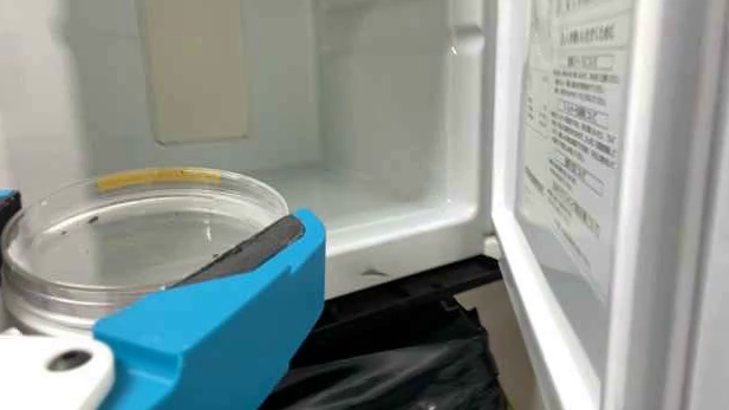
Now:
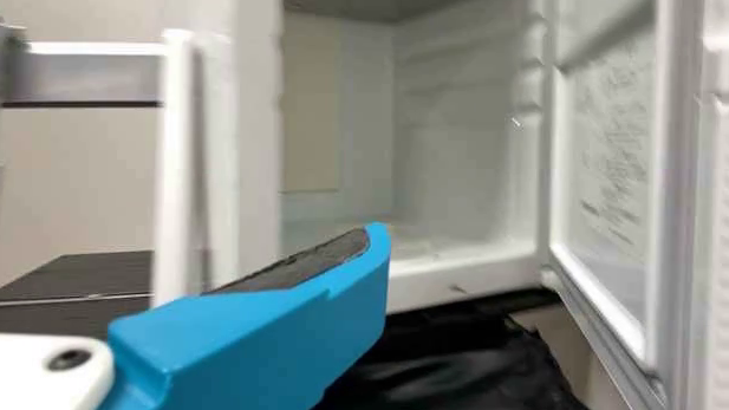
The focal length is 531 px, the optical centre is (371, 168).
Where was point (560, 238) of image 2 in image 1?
[504, 203]
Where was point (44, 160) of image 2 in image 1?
out of view
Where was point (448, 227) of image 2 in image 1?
[376, 181]
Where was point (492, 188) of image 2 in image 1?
[425, 135]
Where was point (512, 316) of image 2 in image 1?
[450, 295]
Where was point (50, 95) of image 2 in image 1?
out of view
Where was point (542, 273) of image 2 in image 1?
[485, 242]
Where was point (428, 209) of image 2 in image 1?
[355, 158]
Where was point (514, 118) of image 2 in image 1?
[451, 45]
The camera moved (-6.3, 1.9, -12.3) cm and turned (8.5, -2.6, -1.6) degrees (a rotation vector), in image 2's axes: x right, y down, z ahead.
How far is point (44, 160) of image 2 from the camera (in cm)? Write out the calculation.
In image 1: out of view, so can't triangulate
Depth by eye ≈ 99.5 cm
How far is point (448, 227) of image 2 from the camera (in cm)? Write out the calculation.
In image 1: (376, 181)
Lens distortion: small
Without the rotation = (376, 181) rotated by (-8.5, 2.6, 1.6) degrees = (399, 261)
Parallax in x = 399 - 448 = -49 px
Pixels from centre = 399 - 371 = 28 px
Depth = (focal length × move right - pixels from centre × move ahead) / parallax = (531 × (-6.3) - 28 × (-12.3)) / (-49) = (-3345.3 - (-344.4)) / (-49) = -3000.9 / (-49) = 61.2 cm
